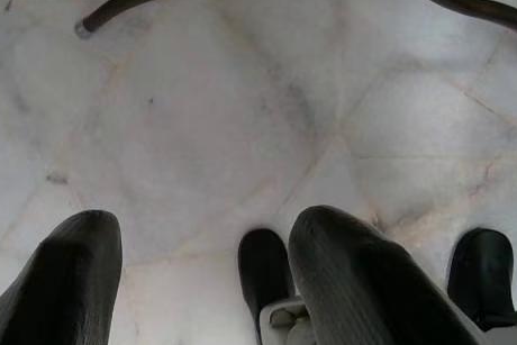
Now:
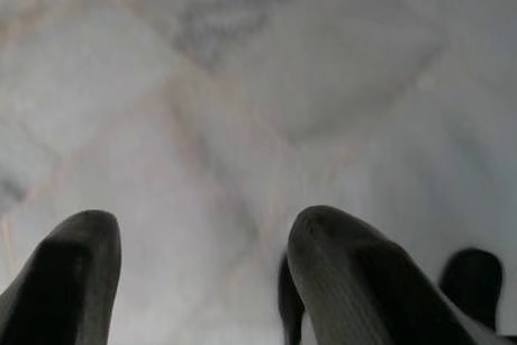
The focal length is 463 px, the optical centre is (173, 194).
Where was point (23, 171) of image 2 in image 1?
out of view
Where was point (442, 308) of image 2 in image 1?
on the gripper
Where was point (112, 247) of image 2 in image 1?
on the gripper
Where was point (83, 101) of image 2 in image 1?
hidden
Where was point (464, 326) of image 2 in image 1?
on the gripper
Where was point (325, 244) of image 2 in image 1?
on the gripper
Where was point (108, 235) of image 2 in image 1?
on the gripper
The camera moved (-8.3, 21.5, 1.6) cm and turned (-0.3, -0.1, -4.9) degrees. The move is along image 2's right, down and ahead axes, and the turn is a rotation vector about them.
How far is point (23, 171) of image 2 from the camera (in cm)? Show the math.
In image 1: out of view, so can't triangulate
Estimated depth ≈ 68.1 cm
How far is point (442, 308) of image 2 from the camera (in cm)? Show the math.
In image 1: it moves with the camera, so can't triangulate
Estimated depth ≈ 6.3 cm
